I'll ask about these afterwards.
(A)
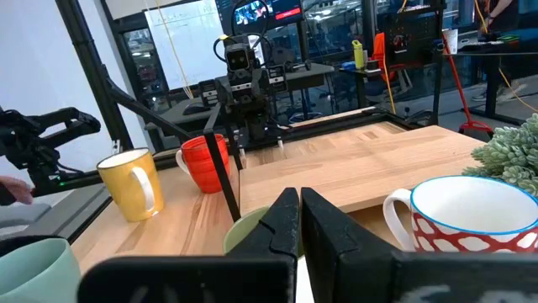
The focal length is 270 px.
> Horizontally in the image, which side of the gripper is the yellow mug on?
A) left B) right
A
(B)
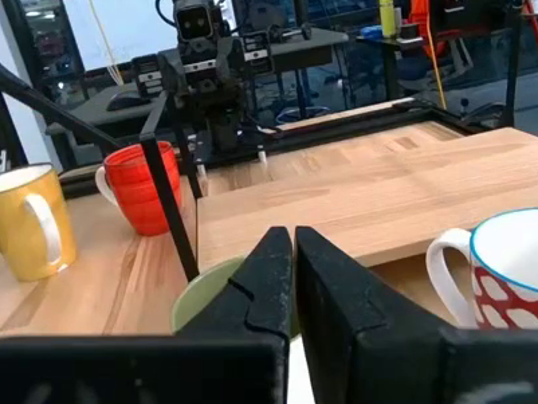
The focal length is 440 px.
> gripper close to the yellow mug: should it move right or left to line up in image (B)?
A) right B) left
B
